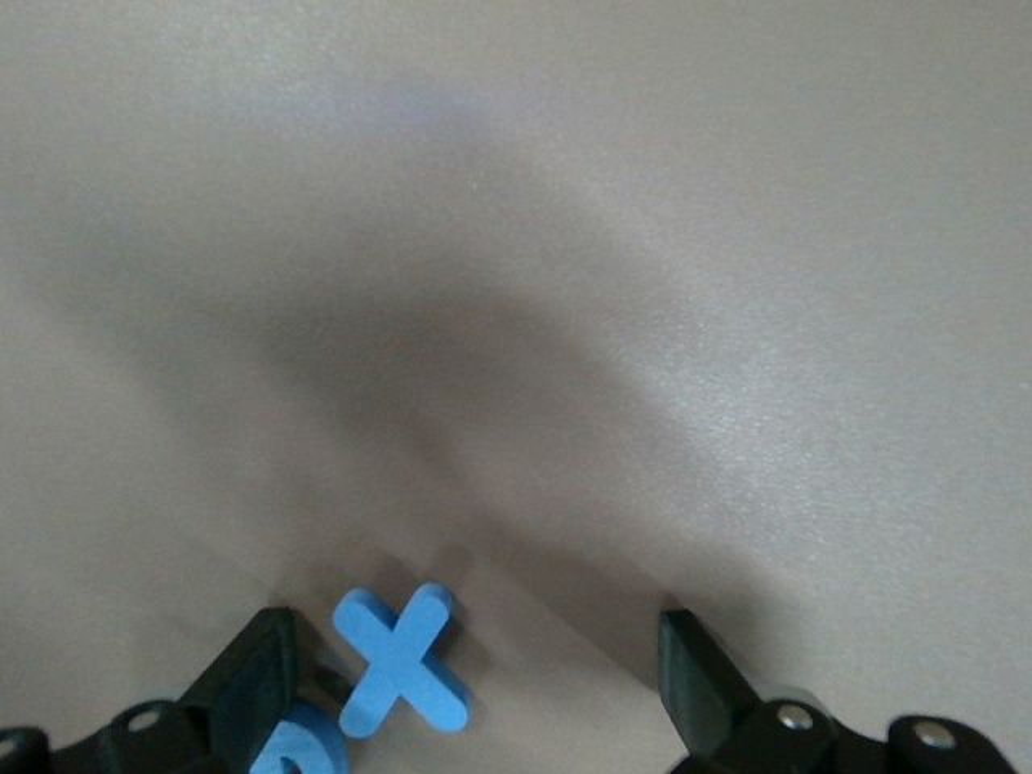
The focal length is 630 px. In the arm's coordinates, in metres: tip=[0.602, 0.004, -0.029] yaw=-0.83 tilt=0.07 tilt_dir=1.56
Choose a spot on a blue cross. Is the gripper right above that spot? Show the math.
Blue cross: pixel (395, 644)
Where the gripper would land: (478, 616)
Error right in the picture ≈ -0.014 m
Error up in the picture ≈ 0.007 m (measured in the arm's xy plane; from this camera angle, the point appears below the landing spot)
Picture right, in the arm's axes = (cos(yaw), sin(yaw)) = (cos(-0.83), sin(-0.83)) = (0.675, -0.738)
Picture up, in the arm's axes = (-sin(yaw), cos(yaw)) = (0.738, 0.675)
Move = error right × picture right + error up × picture up = -0.014 × (0.675, -0.738) + 0.007 × (0.738, 0.675) = (-0.004, 0.015) m
Target = tip + move = (0.602, 0.004) + (-0.004, 0.015) = (0.598, 0.019) m
Length of the move = √((-0.004)² + 0.015²) = 0.016 m
Lined up (within 0.02 m)? 0.016 < 0.02, so yes
